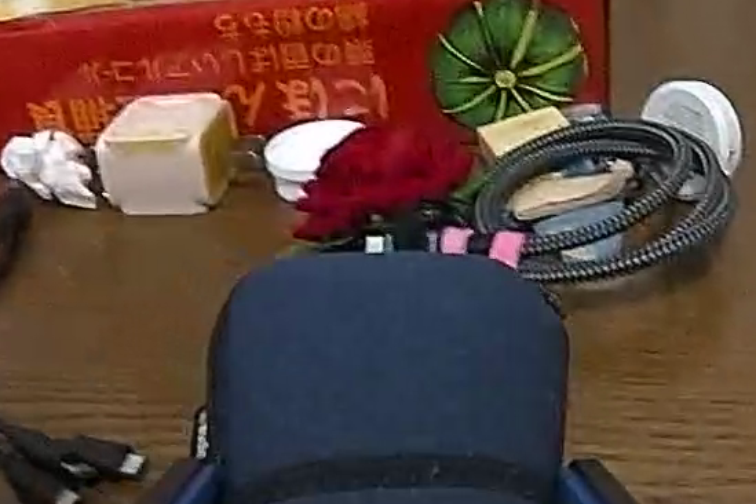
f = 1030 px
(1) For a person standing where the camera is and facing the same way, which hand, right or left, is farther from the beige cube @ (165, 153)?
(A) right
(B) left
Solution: A
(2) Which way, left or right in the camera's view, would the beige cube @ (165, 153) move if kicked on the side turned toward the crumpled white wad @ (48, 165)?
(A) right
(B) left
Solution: A
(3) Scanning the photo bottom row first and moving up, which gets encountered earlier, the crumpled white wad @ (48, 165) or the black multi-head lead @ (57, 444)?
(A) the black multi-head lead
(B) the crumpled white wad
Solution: A
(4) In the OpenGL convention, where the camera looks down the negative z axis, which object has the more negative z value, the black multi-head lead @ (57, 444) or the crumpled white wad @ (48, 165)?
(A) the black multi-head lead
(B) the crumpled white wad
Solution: B
